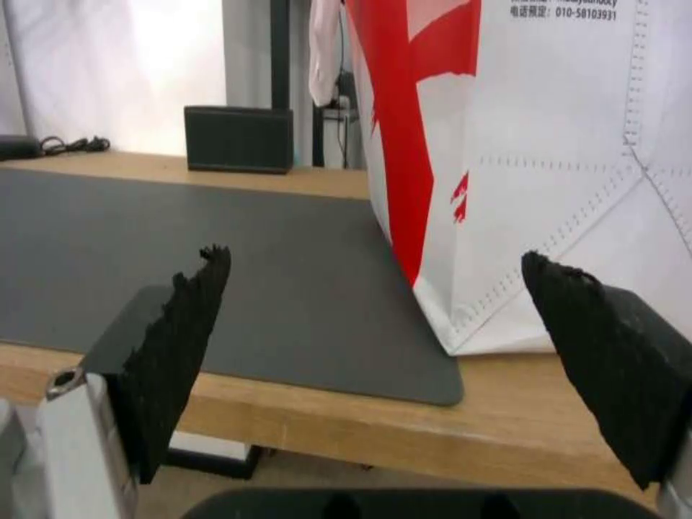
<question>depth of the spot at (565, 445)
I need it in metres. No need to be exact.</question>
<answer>Estimated at 0.17 metres.</answer>
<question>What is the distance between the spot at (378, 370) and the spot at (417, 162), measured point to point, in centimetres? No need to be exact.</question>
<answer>Roughly 10 centimetres.</answer>
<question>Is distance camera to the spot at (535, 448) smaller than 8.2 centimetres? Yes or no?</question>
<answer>no</answer>
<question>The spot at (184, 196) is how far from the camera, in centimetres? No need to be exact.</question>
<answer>54 centimetres or so.</answer>
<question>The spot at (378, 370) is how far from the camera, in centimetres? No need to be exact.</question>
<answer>Somewhere near 21 centimetres.</answer>
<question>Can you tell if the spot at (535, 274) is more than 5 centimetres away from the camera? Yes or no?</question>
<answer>yes</answer>
